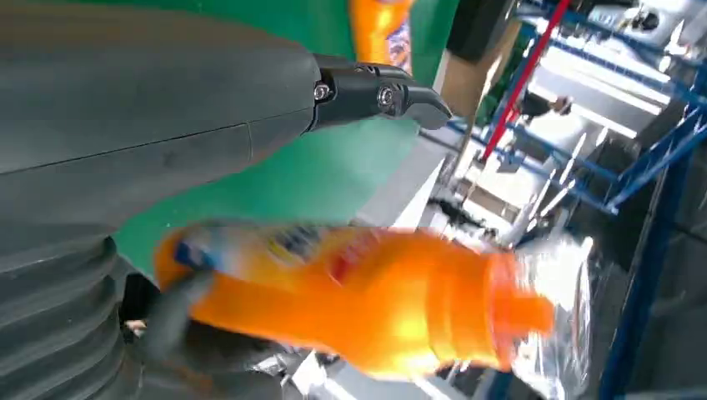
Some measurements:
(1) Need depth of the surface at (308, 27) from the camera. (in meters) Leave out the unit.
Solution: 0.399
